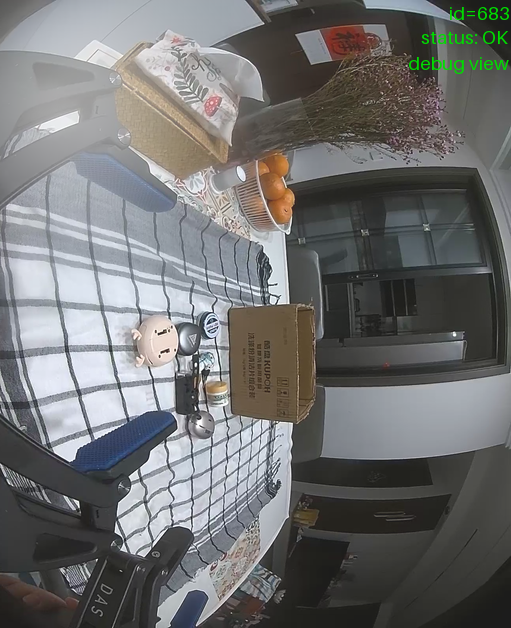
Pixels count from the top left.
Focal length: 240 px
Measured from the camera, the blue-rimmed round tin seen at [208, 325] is 419mm away.
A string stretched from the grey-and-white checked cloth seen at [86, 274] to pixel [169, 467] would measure 314mm.
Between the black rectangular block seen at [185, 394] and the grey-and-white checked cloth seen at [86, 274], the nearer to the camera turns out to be the grey-and-white checked cloth.
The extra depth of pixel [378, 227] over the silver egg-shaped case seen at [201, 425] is 1133mm.
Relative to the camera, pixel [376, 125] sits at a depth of 311mm.
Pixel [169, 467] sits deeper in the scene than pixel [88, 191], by 88mm.
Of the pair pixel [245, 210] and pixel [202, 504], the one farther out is pixel [245, 210].
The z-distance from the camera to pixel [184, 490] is 337mm.
